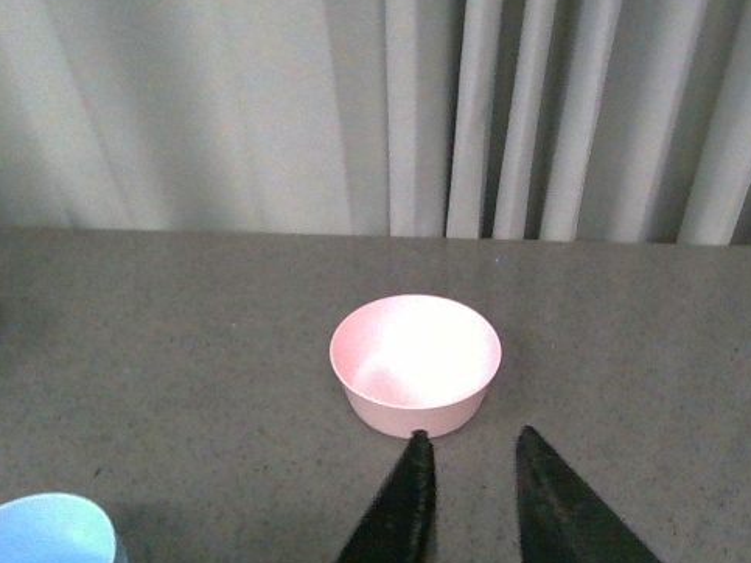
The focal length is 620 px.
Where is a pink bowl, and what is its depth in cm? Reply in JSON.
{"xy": [415, 360], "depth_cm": 48.4}
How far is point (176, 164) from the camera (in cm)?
62.7
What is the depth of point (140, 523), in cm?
37.1
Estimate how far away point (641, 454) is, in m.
0.419
